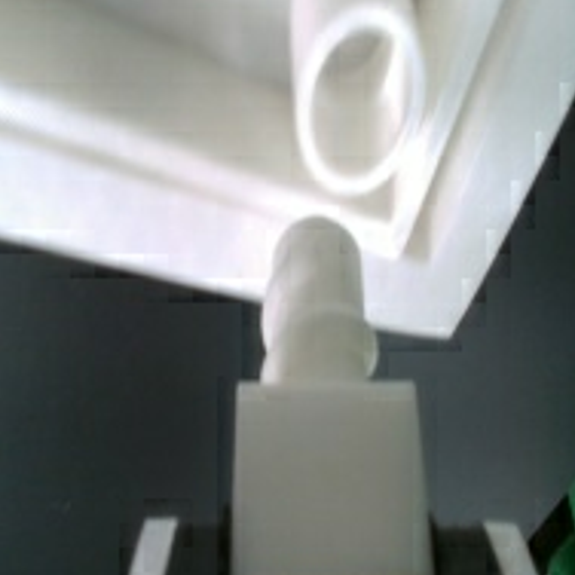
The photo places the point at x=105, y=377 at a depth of twenty-one centimetres.
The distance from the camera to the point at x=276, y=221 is fourteen centimetres.
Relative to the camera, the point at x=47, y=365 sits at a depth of twenty centimetres.
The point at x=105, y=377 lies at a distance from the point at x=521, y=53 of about seventeen centimetres.
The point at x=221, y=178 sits thirteen centimetres from the camera.
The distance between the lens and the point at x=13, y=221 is thirteen centimetres.
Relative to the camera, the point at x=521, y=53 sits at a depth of twelve centimetres.
